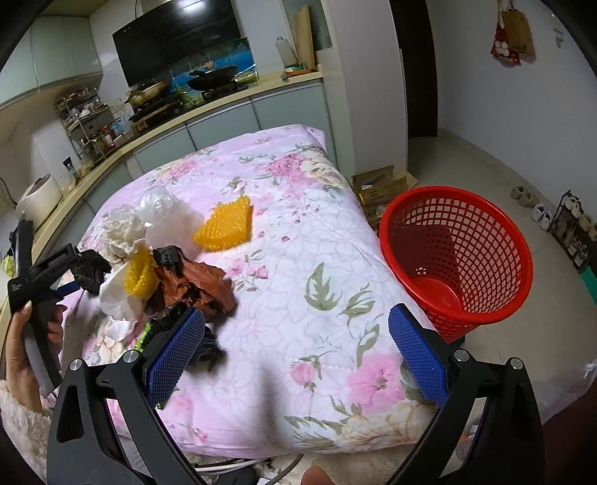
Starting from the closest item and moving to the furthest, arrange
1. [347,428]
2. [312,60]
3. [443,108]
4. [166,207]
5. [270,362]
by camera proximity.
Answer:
[347,428] → [270,362] → [166,207] → [312,60] → [443,108]

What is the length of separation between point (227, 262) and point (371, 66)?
3.254 feet

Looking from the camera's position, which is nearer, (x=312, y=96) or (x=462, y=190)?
(x=462, y=190)

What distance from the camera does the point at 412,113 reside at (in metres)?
1.71

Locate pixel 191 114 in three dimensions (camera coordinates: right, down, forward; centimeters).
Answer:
(-53.6, -66.8, 94.3)

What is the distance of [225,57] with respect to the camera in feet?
3.72

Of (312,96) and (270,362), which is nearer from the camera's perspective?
(270,362)

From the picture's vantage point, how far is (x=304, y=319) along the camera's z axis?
0.17 metres

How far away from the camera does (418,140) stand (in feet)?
5.95

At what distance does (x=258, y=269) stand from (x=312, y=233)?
66 millimetres

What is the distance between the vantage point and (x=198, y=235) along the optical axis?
25.2cm

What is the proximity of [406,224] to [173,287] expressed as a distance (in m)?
0.29

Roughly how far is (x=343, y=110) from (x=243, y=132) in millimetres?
524

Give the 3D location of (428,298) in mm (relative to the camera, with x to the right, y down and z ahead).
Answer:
(115, 46, 173)

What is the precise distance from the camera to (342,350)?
0.490ft

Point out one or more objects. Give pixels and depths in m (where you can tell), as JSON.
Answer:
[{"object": "black bag", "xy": [201, 343]}, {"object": "rack", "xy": [574, 228]}, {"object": "yellow foam net", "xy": [140, 276]}, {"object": "kitchen counter", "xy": [224, 101], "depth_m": 0.944}, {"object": "red mesh basket", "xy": [455, 261]}]

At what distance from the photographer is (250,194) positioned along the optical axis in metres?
0.32

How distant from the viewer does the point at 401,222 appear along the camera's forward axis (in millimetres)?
281
